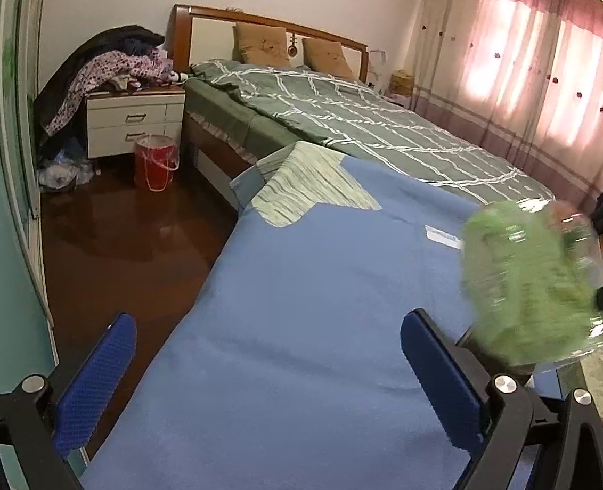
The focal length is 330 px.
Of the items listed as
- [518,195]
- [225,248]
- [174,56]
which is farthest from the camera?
[174,56]

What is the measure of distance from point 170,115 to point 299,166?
1628 mm

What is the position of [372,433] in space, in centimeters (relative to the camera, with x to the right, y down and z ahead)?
(4.2, 10.4, 15.6)

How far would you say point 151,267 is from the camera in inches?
48.95

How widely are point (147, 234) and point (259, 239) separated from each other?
1.302m

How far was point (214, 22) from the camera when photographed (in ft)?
5.882

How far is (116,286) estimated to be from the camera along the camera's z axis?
110.5 cm

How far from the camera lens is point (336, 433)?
0.152 meters

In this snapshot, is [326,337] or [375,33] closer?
[326,337]

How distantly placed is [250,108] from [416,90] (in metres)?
2.516

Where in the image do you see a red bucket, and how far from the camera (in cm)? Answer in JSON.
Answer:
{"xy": [156, 162], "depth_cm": 158.5}

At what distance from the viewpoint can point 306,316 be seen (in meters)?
0.216

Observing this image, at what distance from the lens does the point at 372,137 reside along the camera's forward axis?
56.41 inches

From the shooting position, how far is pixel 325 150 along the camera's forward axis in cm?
42.1

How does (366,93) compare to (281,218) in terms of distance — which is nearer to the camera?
(281,218)

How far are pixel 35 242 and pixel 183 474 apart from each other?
1.421 metres

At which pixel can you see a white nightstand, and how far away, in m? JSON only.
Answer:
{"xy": [135, 125], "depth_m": 1.574}

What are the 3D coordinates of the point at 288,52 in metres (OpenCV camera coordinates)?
(-0.065, -1.521, 2.277)

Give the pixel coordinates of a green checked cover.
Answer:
(348,120)

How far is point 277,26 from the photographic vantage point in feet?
6.878
